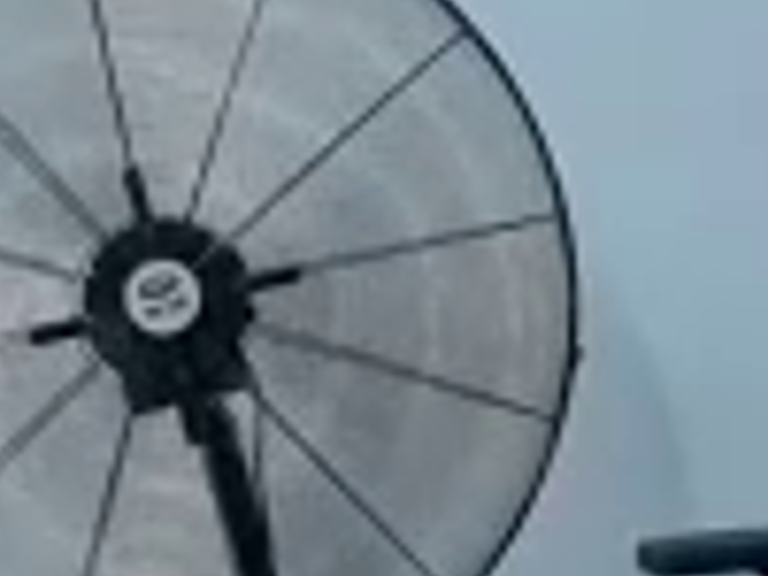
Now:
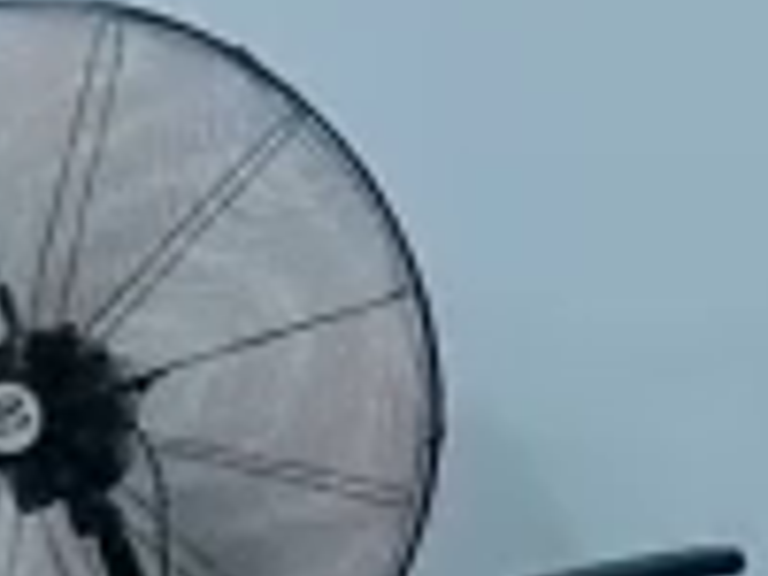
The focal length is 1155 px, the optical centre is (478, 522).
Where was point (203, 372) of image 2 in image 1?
[339, 276]
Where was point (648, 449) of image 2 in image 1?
out of view
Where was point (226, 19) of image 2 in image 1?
out of view
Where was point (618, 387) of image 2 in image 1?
out of view
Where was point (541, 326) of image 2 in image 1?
[715, 265]
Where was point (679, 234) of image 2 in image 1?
out of view
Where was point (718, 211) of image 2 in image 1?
out of view
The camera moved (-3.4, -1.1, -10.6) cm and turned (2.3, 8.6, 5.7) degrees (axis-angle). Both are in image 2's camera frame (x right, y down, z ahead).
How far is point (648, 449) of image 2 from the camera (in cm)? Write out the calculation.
Match in image 1: out of view, so can't triangulate
Depth ≈ 141.5 cm
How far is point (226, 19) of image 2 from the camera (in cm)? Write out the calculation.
Match in image 1: out of view, so can't triangulate
Depth ≈ 134.8 cm
